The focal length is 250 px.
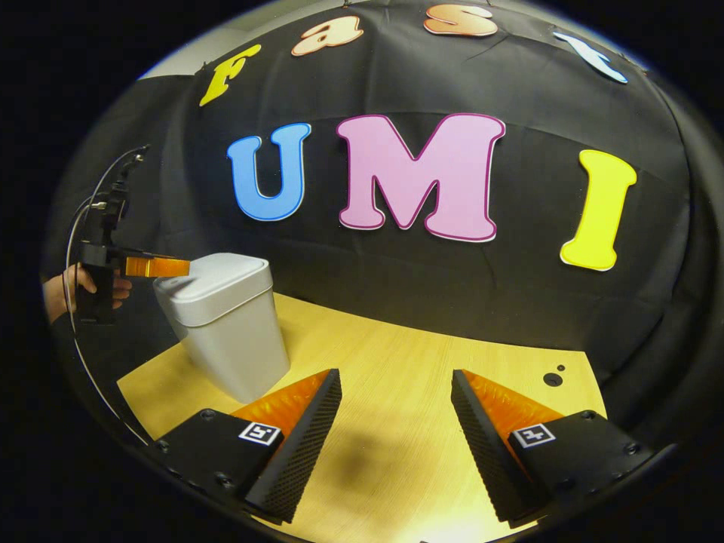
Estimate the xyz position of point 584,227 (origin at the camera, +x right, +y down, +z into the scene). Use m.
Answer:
(0.439, -0.108, 0.325)

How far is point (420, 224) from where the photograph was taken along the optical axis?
48.8 centimetres

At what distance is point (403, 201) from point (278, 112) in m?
0.461

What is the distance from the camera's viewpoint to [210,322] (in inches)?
12.45

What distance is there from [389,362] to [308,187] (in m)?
0.518

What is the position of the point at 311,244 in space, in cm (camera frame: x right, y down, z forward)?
(-13.8, -8.3, 64.9)

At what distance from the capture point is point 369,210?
52.3 centimetres

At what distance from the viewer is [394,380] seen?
47.0 centimetres

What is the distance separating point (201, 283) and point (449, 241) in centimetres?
47.7

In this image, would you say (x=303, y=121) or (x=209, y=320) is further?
(x=303, y=121)

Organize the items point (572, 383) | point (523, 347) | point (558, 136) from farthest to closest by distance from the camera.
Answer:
1. point (523, 347)
2. point (572, 383)
3. point (558, 136)

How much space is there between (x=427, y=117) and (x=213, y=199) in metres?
0.753

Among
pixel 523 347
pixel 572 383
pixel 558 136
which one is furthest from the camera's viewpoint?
pixel 523 347

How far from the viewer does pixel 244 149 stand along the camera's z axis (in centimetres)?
57.5

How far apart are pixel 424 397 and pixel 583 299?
1.462 feet

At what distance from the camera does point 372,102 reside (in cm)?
40.3

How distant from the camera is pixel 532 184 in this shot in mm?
348

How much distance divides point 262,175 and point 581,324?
0.973 meters

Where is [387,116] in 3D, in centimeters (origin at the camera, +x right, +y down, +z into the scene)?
(3.9, -36.7, 40.6)

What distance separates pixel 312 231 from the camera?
62.5 cm

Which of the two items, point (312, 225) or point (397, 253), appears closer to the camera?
point (397, 253)

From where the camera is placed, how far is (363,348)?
1.894 ft

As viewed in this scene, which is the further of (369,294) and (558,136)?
(369,294)
